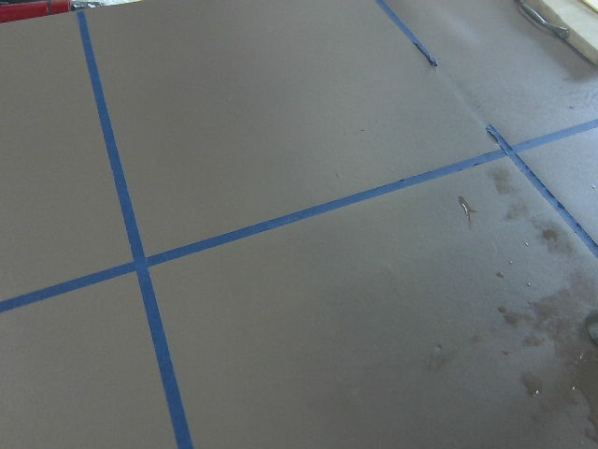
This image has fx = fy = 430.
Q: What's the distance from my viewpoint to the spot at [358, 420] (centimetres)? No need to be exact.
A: 32 centimetres, roughly.
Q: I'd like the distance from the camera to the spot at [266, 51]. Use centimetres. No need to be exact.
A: Estimated at 55 centimetres.
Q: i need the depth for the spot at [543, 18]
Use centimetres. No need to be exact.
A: Maybe 62 centimetres.
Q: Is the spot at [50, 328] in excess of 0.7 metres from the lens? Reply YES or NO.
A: NO.
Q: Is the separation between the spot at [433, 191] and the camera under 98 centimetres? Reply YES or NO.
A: YES.
